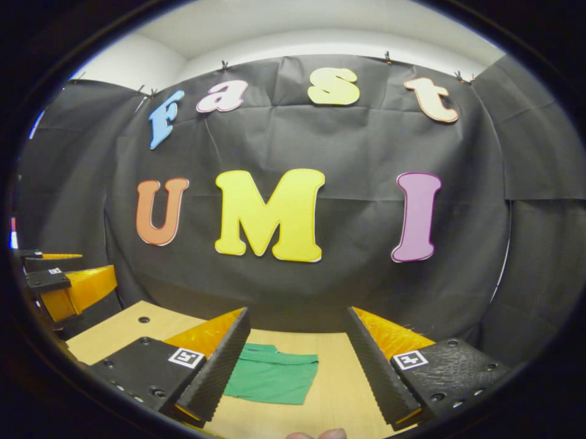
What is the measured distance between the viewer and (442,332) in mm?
481

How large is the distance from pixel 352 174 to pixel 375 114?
1.032 feet

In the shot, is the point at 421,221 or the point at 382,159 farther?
the point at 382,159

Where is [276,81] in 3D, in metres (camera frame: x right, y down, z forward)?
(-0.081, -0.688, 0.659)

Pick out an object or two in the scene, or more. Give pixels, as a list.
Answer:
- shirt (273, 377)
- tabletop (143, 319)

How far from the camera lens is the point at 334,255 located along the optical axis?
55.9cm

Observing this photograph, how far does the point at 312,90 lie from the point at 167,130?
0.702 metres

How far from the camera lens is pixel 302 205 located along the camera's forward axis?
58.0 cm

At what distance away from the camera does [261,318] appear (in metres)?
0.613

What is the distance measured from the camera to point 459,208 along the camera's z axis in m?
0.494

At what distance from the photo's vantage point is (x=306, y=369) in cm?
42.3

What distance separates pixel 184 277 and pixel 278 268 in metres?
0.373

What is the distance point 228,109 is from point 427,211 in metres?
0.860

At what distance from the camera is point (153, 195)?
0.675m

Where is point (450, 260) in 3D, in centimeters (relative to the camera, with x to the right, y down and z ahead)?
(54.1, 15.4, 50.3)

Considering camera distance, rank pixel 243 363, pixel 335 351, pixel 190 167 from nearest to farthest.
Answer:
pixel 243 363, pixel 335 351, pixel 190 167

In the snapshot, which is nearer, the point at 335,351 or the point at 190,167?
the point at 335,351

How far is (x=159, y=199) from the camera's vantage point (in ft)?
2.199
